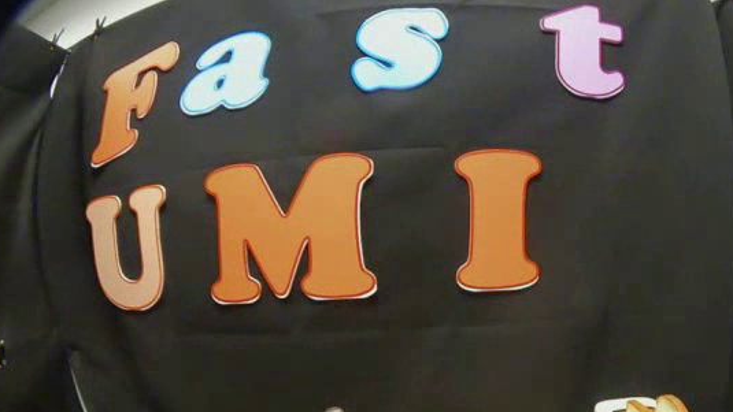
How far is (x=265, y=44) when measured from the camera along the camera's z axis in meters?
0.94

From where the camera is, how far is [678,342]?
0.70 metres

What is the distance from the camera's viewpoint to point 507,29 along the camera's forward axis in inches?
33.75

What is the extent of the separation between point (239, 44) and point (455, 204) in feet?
2.25

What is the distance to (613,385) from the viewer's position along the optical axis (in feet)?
2.38

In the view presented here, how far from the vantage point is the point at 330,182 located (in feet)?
2.83

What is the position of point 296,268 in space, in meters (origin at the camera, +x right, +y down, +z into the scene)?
(-0.142, 0.131, 0.858)

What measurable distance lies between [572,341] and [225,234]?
0.76 metres

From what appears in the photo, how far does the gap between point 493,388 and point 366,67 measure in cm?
79.7

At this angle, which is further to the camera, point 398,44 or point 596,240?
point 398,44

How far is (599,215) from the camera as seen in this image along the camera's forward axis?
774 millimetres

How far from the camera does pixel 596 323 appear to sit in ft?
2.46

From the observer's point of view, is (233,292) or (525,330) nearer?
(525,330)

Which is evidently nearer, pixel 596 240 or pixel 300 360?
pixel 596 240

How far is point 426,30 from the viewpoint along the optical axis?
0.88 meters

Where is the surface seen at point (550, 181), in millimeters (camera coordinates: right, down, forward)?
(352, -62, 800)

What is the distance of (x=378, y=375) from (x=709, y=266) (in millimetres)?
765

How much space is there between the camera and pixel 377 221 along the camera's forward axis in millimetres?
844

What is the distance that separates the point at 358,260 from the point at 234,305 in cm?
29.1

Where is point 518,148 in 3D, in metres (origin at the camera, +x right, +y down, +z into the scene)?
(0.288, -0.134, 0.818)

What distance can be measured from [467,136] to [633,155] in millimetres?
348
